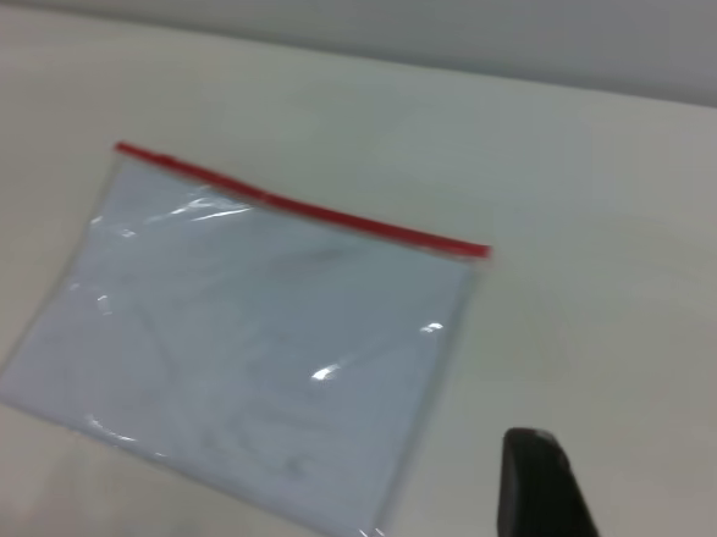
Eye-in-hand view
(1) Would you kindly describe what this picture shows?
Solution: A flat plastic bag with a red zip strip lies on a pale surface, with a black gripper finger partly visible at the bottom right.
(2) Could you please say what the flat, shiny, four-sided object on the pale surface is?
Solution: It is a plastic zip bag.
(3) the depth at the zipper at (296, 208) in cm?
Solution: 61
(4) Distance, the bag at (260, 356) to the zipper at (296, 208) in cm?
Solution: 13
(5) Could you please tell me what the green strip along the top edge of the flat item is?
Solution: The strip is red, not green.
